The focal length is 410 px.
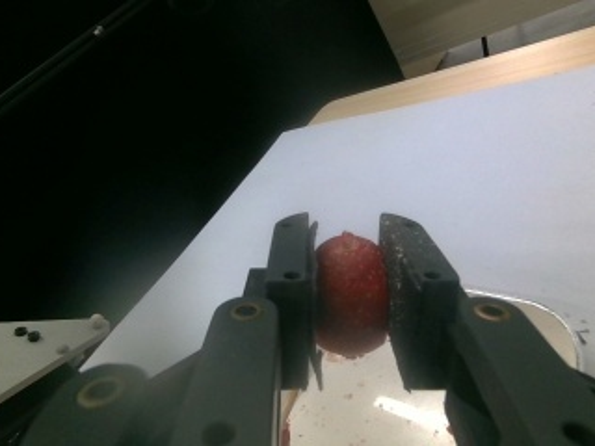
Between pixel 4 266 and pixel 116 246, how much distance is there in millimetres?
239

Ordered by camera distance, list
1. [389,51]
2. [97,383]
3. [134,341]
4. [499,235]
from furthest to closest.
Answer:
[389,51] → [134,341] → [499,235] → [97,383]

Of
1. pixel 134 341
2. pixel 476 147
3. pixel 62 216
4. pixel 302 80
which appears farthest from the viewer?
pixel 302 80

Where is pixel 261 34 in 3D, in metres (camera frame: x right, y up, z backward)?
(-0.104, 0.542, -1.159)

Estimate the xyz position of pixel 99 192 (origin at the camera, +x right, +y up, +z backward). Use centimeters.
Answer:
(-49.9, 7.7, -102.9)

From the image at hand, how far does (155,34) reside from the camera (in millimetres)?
1073

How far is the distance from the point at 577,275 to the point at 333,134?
351 millimetres

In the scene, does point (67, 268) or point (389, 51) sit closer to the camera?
point (67, 268)

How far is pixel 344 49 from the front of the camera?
124.8 centimetres

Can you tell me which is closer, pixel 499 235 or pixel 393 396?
pixel 393 396

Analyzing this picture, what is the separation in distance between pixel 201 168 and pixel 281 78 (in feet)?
1.165

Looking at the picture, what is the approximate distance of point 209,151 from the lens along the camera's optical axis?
45.16 inches

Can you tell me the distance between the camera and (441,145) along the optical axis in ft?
1.143

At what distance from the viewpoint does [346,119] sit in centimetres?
51.6

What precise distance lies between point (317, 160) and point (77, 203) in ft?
2.526

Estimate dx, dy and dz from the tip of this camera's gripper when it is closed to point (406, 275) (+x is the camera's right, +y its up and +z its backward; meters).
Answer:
(0.010, -0.004, 0.031)

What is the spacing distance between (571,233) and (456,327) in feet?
0.620

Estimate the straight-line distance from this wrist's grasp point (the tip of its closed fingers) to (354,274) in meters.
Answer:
0.021

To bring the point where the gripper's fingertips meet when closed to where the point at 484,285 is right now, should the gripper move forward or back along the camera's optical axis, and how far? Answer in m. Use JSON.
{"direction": "forward", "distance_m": 0.116}

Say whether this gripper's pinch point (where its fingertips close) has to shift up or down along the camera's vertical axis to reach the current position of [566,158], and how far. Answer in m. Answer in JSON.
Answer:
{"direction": "up", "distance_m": 0.048}

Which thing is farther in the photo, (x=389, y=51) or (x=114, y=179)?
(x=389, y=51)

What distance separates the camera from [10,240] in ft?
3.112

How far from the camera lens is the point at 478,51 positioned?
173.4cm

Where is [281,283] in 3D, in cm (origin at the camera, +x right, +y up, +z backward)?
(-0.3, -1.2, -7.8)

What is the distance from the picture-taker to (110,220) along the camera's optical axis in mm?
1042

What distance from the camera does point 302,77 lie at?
1.214 m

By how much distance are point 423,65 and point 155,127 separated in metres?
1.217
